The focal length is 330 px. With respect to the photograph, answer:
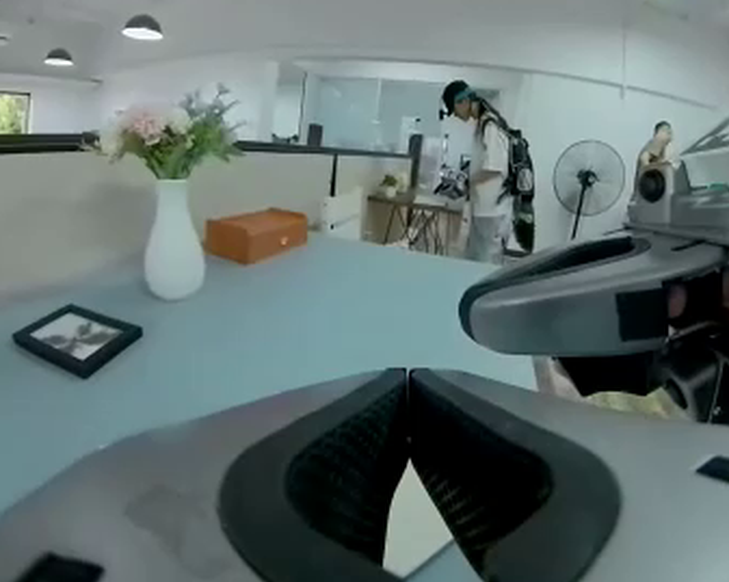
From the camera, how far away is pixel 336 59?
331.9cm

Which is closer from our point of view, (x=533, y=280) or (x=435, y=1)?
(x=533, y=280)

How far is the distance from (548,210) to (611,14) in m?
2.386

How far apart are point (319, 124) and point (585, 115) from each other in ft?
10.933

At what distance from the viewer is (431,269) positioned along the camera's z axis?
2.704 feet

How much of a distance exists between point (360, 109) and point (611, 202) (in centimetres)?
319.5

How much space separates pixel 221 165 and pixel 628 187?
3846mm

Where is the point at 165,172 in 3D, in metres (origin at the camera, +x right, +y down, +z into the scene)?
(-0.314, -0.169, 0.450)

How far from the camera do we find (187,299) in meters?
0.549

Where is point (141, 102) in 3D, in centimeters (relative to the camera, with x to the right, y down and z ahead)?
(-31.7, -23.9, 36.0)

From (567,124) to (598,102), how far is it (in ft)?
1.427

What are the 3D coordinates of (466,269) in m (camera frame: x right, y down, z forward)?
(0.270, -0.052, 0.849)

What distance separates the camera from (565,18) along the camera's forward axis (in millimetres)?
2283

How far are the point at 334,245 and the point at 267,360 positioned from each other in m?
0.543

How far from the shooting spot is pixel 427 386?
0.340 feet

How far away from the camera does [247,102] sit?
384.4 cm

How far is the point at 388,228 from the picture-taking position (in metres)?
2.196

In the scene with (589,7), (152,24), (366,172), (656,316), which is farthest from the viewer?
(152,24)

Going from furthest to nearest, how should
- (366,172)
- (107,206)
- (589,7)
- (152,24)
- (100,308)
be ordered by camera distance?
(152,24)
(589,7)
(366,172)
(107,206)
(100,308)

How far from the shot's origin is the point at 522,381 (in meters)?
0.425

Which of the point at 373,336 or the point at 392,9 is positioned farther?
the point at 392,9

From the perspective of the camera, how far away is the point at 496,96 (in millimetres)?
3024

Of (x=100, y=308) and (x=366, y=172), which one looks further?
(x=366, y=172)
